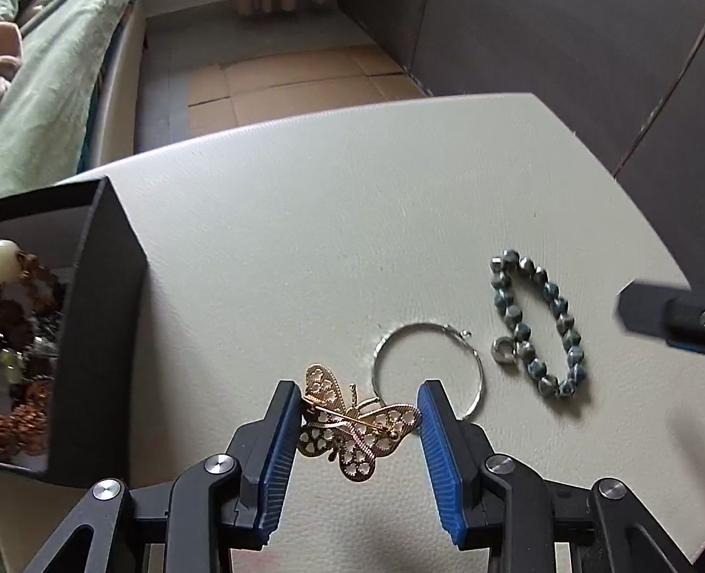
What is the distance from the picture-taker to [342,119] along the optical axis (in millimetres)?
244

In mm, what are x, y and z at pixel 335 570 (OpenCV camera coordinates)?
(-7, 106, 116)

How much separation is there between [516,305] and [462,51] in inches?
35.57

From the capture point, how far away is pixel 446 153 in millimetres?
235

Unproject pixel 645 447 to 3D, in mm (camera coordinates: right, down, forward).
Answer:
(153, 83, 145)

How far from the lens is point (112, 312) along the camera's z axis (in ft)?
0.437

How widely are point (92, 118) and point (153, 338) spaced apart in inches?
20.89

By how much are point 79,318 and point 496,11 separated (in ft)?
3.031

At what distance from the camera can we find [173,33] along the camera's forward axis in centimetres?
119.4

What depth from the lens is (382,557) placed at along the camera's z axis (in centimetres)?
12.0

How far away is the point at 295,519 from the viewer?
0.413 feet

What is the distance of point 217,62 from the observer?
42.24 inches

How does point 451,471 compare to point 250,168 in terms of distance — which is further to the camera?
point 250,168

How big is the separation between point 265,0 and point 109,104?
39.25 inches

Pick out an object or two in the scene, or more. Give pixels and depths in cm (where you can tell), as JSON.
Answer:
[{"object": "bed", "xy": [60, 63]}, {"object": "white table", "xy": [290, 231], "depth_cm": 19.3}]

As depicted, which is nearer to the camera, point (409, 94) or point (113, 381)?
point (113, 381)

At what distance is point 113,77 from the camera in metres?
0.575

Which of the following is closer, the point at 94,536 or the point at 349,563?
the point at 94,536
